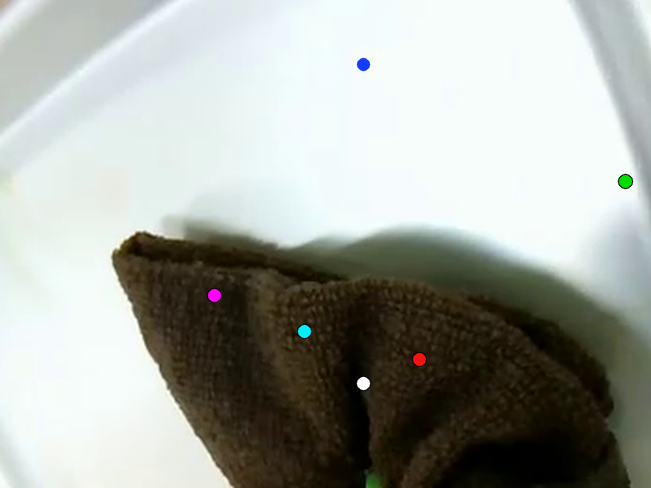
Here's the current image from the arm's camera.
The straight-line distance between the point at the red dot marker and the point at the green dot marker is 5.1 centimetres.
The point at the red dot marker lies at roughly 11.7 centimetres from the camera.
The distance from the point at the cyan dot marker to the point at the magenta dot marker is 2.4 centimetres.
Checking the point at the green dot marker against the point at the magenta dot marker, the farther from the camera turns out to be the point at the magenta dot marker.
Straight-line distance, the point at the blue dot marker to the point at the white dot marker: 6.4 centimetres.
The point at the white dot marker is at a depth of 12.6 centimetres.
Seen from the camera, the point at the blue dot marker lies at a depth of 13.7 centimetres.
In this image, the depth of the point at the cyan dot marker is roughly 12.8 centimetres.
